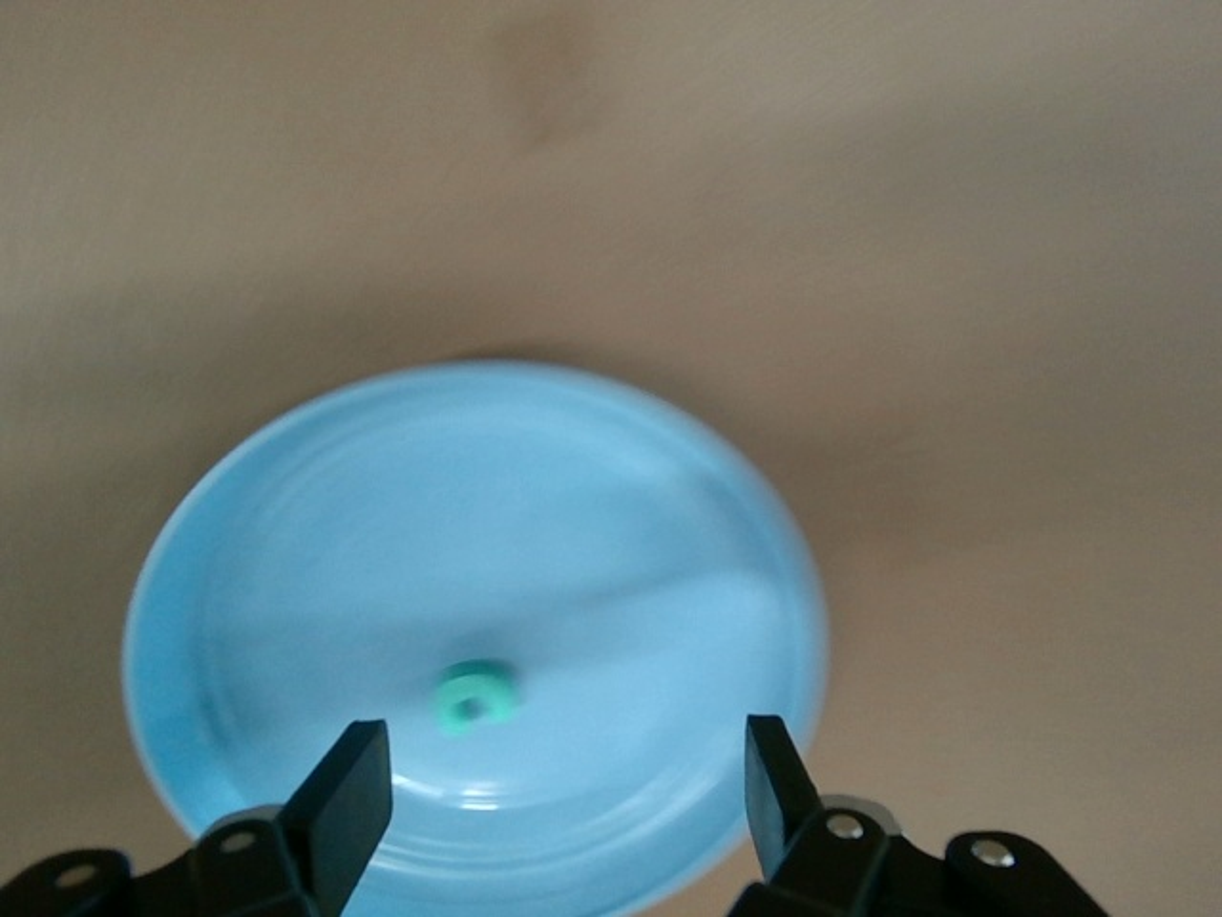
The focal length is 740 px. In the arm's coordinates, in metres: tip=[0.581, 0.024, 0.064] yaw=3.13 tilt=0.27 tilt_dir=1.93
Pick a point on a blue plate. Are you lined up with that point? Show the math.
Blue plate: at (516, 562)
Where the gripper would land: (559, 591)
Offset right in the image ≈ -0.012 m
Offset up in the image ≈ 0.011 m
Image right, in the arm's axes = (cos(yaw), sin(yaw)) = (cos(3.13), sin(3.13)) = (-1.000, 0.012)
Image up, in the arm's axes = (-sin(yaw), cos(yaw)) = (-0.012, -1.000)
Move = offset right · image right + offset up · image up = -0.012 · (-1.000, 0.012) + 0.011 · (-0.012, -1.000) = (0.012, -0.011) m
Goal = tip + move = (0.581, 0.024) + (0.012, -0.011) = (0.593, 0.013) m
Length of the move = √(0.012² + (-0.011)²) = 0.016 m
Lined up (within 0.02 m)? 0.016 < 0.02, so yes
